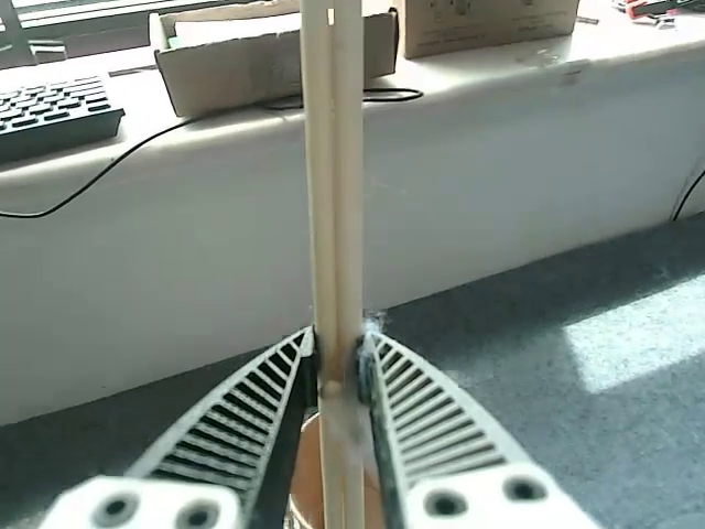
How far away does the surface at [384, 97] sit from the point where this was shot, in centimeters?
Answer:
Around 38.8 cm.
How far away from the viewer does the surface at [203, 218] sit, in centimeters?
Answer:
Roughly 41.2 cm.
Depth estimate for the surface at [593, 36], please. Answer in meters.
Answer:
Roughly 0.498 m from the viewpoint.
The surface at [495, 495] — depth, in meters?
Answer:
Somewhere near 0.074 m.
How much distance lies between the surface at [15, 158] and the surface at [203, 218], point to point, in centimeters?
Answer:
I get 13.3 cm.
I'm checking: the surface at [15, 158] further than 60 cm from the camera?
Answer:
No
